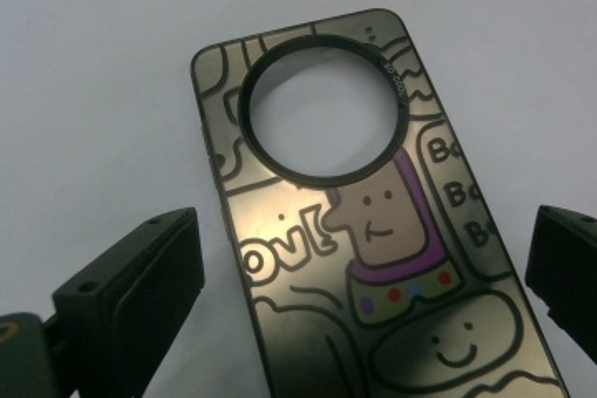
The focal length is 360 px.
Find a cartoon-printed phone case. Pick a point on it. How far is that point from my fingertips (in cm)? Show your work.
Where the fingertips would meet: at (359, 223), depth ≈ 11.4 cm
Cartoon-printed phone case: at (390, 310), depth ≈ 10.4 cm
Forward = object depth - fingertip depth = 10.4 - 11.4 = -1.0 cm
Right of the fingertips ≈ 0.8 cm
Down from the fingertips ≈ 2.5 cm
Straight-line distance = √(forward² + right² + down²) = √((-1.0)² + 0.8² + 2.5²) = 2.8 cm
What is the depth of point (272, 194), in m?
0.113
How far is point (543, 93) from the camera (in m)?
0.141
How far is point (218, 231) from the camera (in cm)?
12.2
